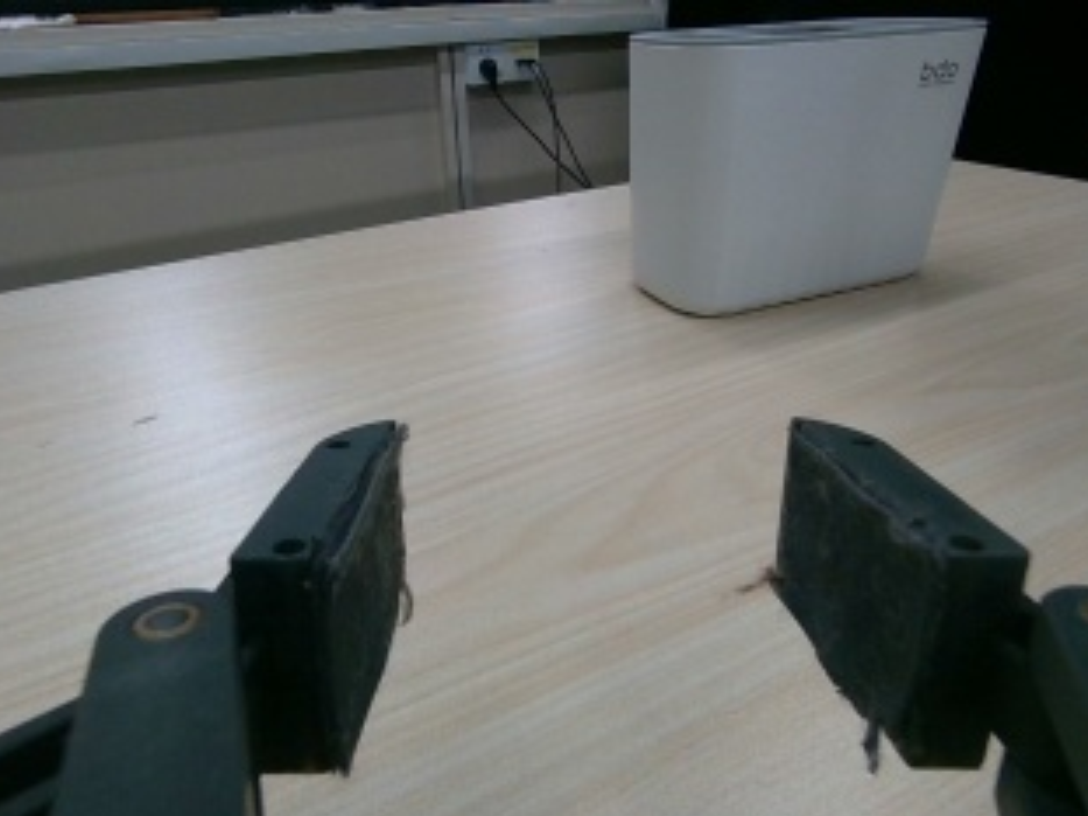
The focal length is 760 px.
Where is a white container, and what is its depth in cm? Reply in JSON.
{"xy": [795, 113], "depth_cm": 29.9}
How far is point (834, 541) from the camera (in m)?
0.09
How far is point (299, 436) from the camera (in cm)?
26.1
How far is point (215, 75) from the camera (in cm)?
137.8
